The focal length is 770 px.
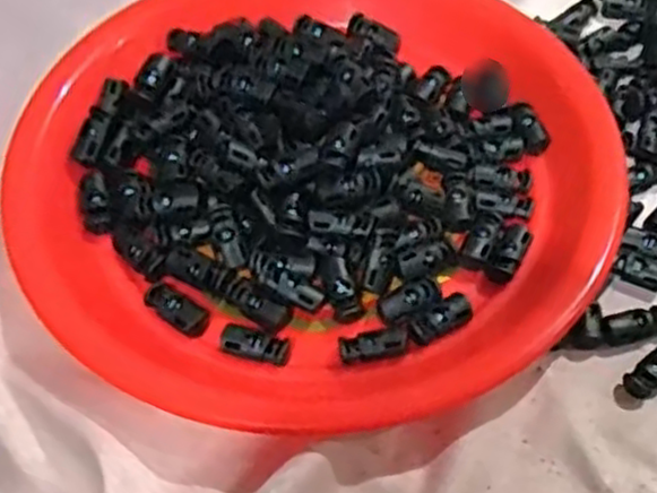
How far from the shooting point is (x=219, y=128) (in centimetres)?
36.3

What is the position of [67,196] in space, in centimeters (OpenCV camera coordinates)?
(-11.0, -1.8, 35.7)

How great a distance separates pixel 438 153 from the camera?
1.171 ft

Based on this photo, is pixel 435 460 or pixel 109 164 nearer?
pixel 435 460

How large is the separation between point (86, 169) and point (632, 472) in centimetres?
26.6

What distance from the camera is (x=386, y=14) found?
41.7 centimetres

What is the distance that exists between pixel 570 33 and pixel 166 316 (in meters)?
0.258

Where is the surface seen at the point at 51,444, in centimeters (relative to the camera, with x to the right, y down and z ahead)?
(-10.8, 8.0, 31.2)

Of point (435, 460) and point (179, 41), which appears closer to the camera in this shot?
point (435, 460)

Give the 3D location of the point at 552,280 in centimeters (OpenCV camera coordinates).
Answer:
(9.4, 1.5, 31.4)

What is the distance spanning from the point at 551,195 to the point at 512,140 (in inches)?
1.39

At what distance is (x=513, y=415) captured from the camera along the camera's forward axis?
294 millimetres

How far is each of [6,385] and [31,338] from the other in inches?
0.81

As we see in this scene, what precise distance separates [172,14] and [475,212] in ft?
0.594

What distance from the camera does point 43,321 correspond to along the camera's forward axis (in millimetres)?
319

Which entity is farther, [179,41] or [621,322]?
[179,41]

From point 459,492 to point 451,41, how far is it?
0.236m

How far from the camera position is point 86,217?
35.1 cm

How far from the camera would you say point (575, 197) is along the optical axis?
0.341 metres

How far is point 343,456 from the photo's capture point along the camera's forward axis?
283mm

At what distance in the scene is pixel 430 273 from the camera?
1.079 ft
